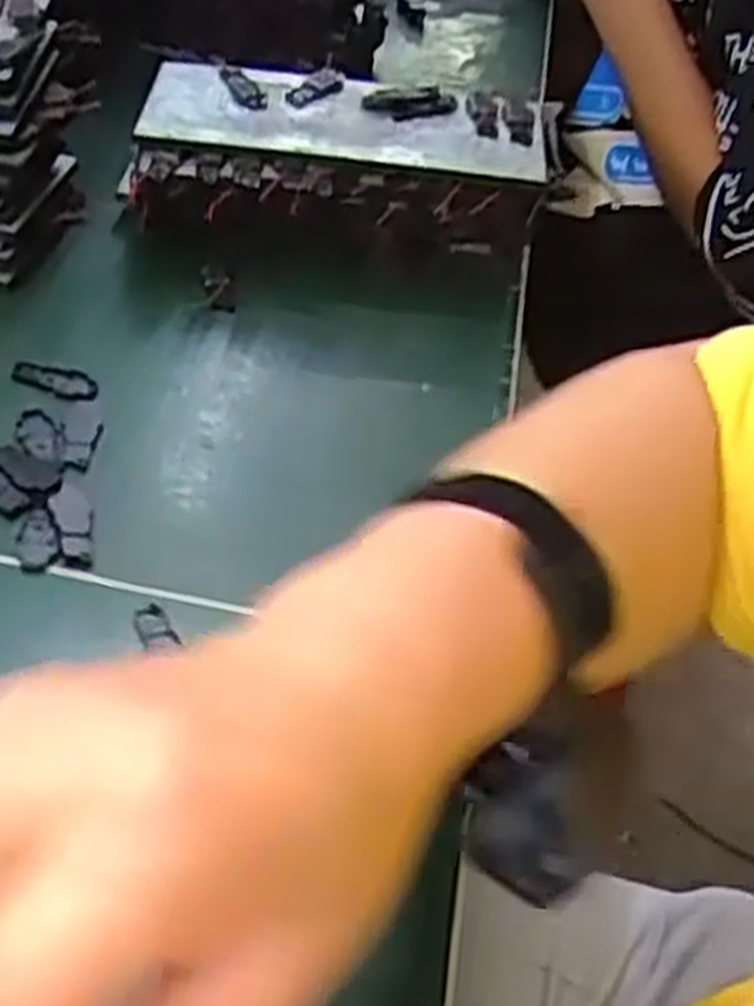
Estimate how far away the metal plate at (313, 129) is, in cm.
55.6
